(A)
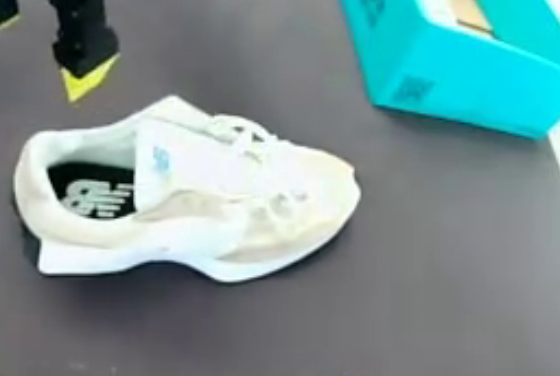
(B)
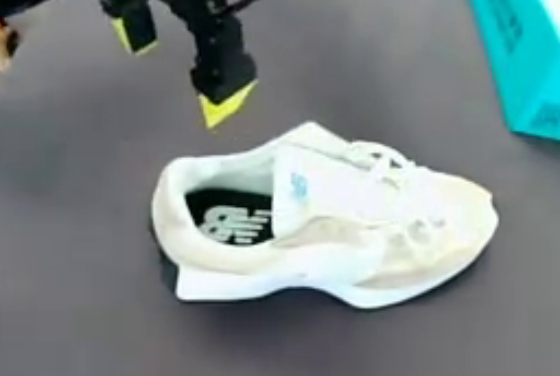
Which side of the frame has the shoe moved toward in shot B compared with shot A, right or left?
right
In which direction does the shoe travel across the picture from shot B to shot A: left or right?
left
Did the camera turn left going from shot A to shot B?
yes
